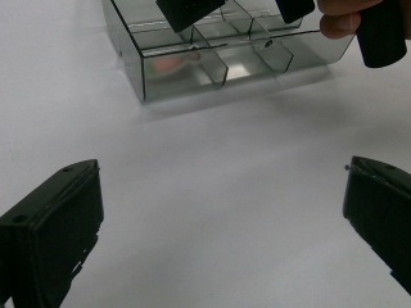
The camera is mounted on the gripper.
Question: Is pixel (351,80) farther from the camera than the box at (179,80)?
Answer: Yes

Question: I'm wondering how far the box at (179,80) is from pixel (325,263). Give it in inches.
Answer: Approx. 5.5 inches

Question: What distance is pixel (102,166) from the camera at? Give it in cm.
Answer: Approx. 16.6 centimetres

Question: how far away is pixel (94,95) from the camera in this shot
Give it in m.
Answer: Approx. 0.202 metres

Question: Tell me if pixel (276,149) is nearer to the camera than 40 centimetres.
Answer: Yes

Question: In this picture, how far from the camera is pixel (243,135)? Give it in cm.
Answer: Approx. 19.6 centimetres

